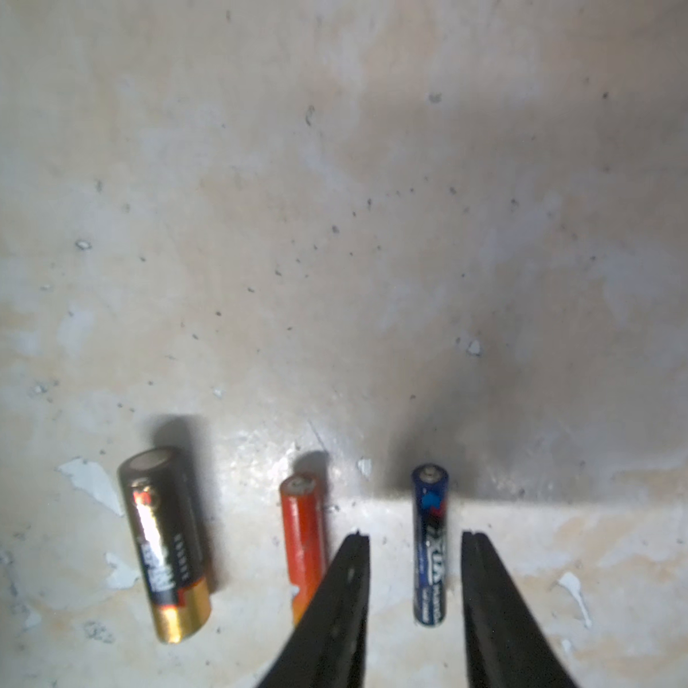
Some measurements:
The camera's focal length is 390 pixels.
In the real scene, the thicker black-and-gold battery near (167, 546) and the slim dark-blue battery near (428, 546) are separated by 7 cm, point to point.
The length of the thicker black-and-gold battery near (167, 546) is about 5 cm.
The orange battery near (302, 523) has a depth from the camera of 10 cm.
